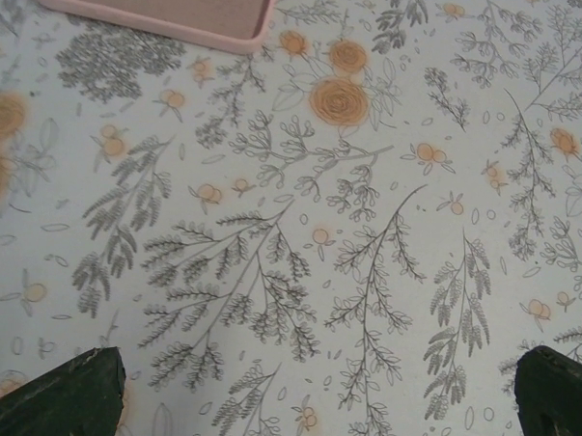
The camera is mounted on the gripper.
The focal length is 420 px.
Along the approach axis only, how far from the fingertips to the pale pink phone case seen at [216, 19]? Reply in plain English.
Only counting the approach direction, the pale pink phone case seen at [216, 19] is forward of the fingertip plane by 0.242 m.
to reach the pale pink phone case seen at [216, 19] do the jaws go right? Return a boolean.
False
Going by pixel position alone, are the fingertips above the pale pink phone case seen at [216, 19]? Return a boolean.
False.
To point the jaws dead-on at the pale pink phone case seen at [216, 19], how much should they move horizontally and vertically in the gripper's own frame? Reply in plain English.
Aligning the claw with the pale pink phone case seen at [216, 19] in the gripper's frame takes 0.069 m left and 0.077 m up.
